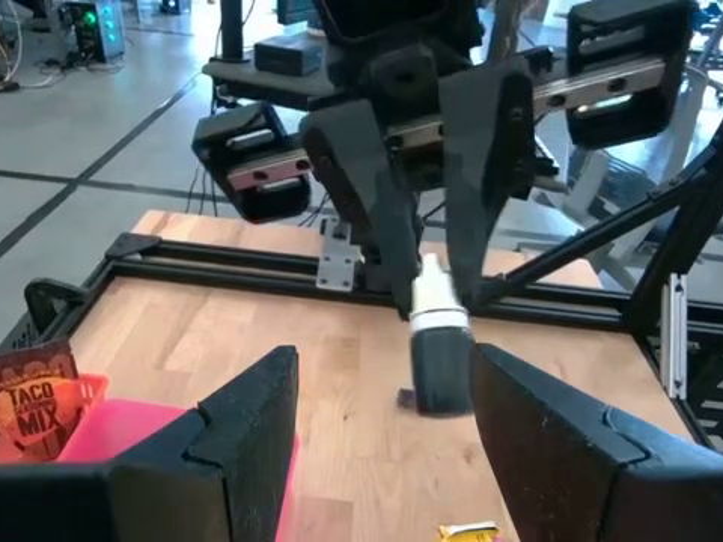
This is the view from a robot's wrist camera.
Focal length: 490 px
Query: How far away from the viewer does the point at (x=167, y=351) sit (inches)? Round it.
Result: 22 inches
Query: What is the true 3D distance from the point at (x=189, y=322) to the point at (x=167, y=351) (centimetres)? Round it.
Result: 5 centimetres
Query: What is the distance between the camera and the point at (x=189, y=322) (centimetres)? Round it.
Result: 60 centimetres
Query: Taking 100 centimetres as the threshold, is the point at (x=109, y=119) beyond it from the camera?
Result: yes
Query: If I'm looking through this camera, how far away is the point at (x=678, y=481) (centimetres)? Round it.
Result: 5 centimetres
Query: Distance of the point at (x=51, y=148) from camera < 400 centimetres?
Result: yes
